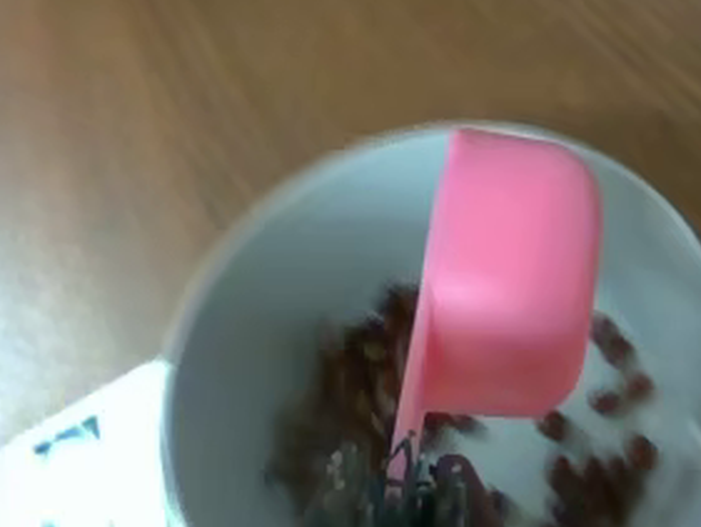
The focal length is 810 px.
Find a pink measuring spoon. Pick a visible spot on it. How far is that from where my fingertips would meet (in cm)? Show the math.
Where the fingertips would meet: pixel (415, 496), depth ≈ 9.5 cm
Pink measuring spoon: pixel (515, 216), depth ≈ 11.6 cm
Ahead = object depth - fingertip depth = 11.6 - 9.5 = 2.1 cm
Right of the fingertips ≈ 1.4 cm
Down from the fingertips ≈ -3.2 cm
Distance = √(ahead² + right² + down²) = √(2.1² + 1.4² + (-3.2)²) = 4.1 cm
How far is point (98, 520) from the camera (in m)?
0.235
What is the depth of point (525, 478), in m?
0.188
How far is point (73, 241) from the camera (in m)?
0.337
